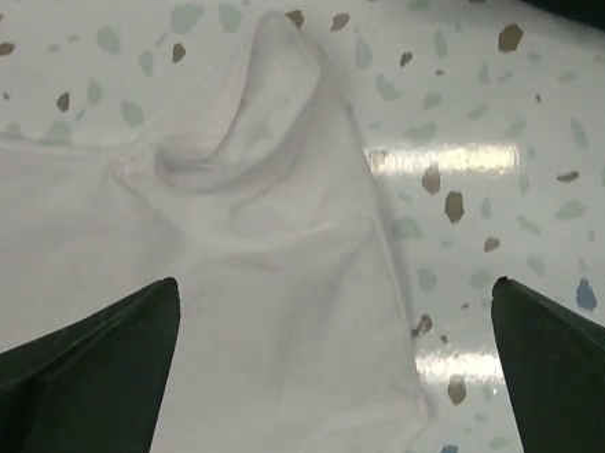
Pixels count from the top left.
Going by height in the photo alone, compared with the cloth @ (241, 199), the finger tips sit lower.
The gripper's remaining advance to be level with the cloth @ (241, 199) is 157 mm.
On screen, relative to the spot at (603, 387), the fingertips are higher.
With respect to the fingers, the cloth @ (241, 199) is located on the left.
